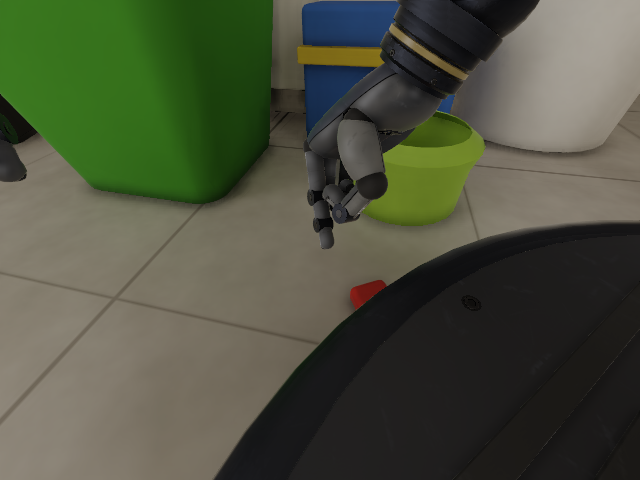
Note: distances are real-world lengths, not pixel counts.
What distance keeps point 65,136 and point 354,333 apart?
734 millimetres

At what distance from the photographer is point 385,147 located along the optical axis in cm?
23.6

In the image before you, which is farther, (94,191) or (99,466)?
(94,191)

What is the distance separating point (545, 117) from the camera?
2.419 feet

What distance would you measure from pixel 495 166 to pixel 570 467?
0.829 meters

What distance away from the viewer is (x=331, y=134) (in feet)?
0.689

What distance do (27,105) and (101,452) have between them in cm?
61.9

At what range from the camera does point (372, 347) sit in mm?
111

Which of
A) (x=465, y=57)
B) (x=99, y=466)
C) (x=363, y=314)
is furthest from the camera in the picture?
(x=99, y=466)

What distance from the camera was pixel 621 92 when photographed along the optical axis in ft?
2.236

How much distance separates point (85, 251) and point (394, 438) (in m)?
0.642

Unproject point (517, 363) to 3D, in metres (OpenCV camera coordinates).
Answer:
(0.077, 0.048, 0.105)

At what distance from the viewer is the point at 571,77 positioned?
66.9 centimetres

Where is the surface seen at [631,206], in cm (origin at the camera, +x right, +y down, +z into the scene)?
(70.4, -7.6, 61.0)

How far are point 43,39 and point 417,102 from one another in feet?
1.870

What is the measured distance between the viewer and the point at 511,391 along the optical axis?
0.098m

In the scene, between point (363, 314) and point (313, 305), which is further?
point (313, 305)

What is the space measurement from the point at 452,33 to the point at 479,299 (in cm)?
13.5

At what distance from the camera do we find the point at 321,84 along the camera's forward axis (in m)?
0.696

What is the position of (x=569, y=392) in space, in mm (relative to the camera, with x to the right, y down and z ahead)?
(89, 54, 96)

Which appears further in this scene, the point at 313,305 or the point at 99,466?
the point at 313,305

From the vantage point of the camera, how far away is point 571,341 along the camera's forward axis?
0.111m

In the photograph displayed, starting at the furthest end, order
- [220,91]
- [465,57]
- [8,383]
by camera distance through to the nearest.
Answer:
[220,91] > [8,383] > [465,57]
